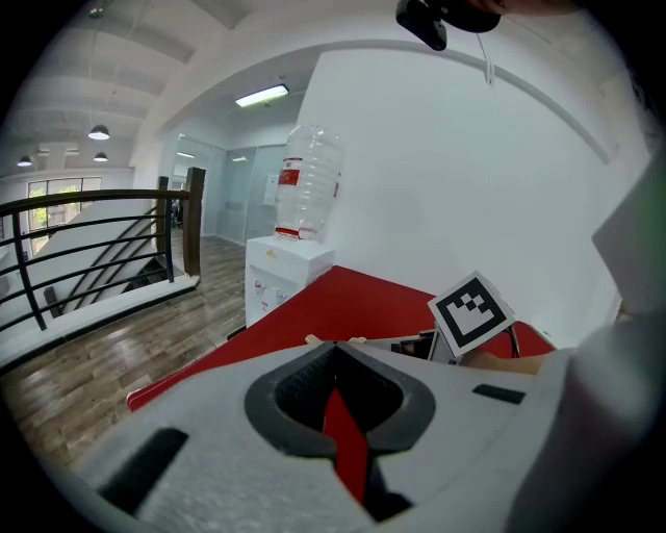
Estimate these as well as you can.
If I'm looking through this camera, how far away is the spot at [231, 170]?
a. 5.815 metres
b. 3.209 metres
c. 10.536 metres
b
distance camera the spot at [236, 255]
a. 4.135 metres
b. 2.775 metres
b
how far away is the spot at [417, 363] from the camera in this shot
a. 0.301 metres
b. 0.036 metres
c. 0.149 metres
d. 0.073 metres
d
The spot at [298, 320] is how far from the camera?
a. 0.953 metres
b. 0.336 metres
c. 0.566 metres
b
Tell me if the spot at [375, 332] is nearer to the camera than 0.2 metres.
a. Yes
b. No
b
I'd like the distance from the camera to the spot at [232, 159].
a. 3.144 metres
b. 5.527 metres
a
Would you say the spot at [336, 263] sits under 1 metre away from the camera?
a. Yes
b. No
a
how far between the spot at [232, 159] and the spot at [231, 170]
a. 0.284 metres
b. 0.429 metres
a
